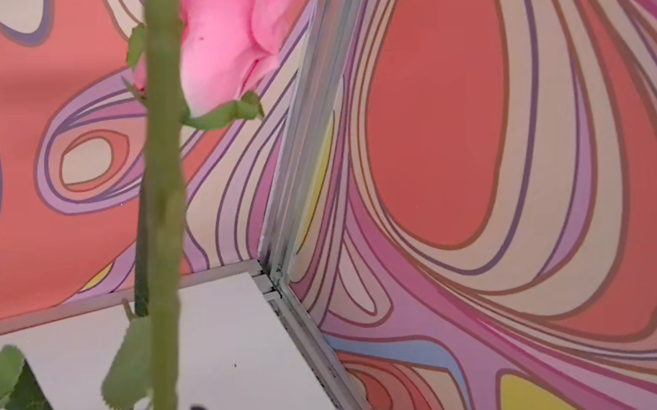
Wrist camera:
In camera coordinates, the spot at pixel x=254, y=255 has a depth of 71.3cm.
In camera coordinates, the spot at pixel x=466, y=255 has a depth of 48.3cm.
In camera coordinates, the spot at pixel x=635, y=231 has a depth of 38.2cm.
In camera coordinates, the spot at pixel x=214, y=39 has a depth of 15.1cm.
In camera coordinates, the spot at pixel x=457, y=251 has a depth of 49.1cm.
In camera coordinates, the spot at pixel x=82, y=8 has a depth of 38.8cm.
